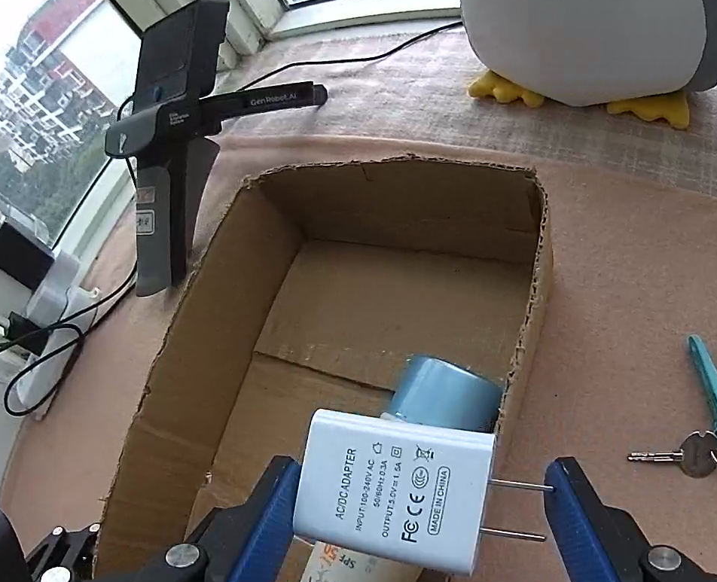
1. checking depth order, the key at (x=691, y=453) or the white AC adapter at (x=397, y=498) nearer the camera?
The white AC adapter is closer.
2. checking depth order, the surface at (x=593, y=366) or the open cardboard box at (x=539, y=288) nearer the camera?
The open cardboard box at (x=539, y=288) is closer.
3. checking depth order, the surface at (x=590, y=246) or the surface at (x=414, y=71) nearer the camera?
The surface at (x=590, y=246) is closer.
